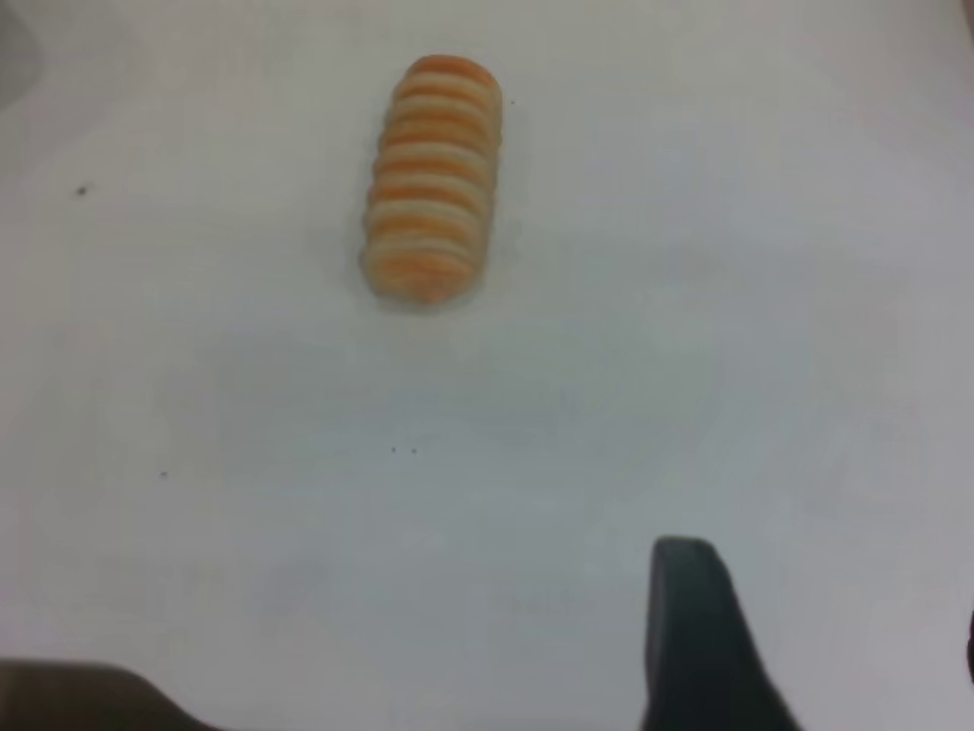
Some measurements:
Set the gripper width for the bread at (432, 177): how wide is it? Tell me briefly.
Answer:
A grasp on the bread at (432, 177) requires a jaw opening of about 6.5cm.
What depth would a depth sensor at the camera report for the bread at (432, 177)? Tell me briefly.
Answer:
The estimated depth of the bread at (432, 177) from the camera is 46.2cm.
